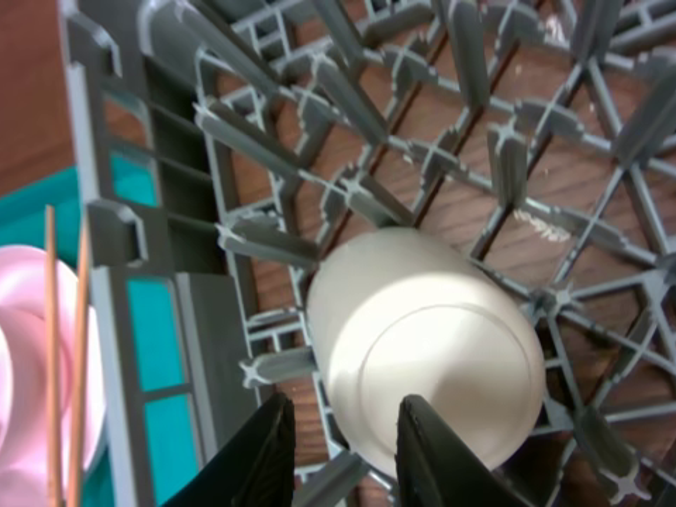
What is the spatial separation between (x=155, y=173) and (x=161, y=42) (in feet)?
0.287

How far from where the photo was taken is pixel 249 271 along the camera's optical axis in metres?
0.269

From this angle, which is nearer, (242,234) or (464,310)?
(464,310)

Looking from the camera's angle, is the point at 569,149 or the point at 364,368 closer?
the point at 364,368

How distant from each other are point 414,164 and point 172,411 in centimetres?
20.5

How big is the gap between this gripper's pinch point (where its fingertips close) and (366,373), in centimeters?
2.0

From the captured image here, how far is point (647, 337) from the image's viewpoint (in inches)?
6.65

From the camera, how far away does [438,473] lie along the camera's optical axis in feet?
0.207

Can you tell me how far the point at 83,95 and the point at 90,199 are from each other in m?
0.049

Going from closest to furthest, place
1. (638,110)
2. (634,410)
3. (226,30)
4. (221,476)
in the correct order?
(221,476) < (638,110) < (634,410) < (226,30)

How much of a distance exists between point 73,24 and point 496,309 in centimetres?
22.7

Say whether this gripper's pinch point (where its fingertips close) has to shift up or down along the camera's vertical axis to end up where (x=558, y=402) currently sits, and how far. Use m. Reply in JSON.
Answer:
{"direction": "down", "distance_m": 0.030}

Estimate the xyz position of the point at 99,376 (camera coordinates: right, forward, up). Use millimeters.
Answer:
(-142, 274, -74)

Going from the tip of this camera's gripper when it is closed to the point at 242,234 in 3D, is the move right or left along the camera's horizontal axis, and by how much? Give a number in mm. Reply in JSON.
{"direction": "left", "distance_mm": 37}

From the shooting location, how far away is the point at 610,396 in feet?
0.631

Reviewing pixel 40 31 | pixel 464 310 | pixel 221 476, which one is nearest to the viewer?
pixel 221 476

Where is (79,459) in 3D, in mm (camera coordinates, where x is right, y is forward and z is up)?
(-149, 263, -119)

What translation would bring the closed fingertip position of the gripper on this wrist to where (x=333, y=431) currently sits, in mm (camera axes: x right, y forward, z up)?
(-3, 132, -54)

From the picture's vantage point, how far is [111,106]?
33.4cm

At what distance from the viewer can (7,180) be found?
36.6 centimetres

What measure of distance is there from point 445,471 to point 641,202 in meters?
0.180

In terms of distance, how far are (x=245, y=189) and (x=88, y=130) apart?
101 millimetres

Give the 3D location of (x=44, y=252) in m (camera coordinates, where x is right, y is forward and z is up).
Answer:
(-0.194, 0.303, 0.000)

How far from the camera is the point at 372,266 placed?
137mm

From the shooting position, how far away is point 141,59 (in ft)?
0.799

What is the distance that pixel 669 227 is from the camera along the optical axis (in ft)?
0.635

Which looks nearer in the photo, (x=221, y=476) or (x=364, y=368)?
(x=221, y=476)
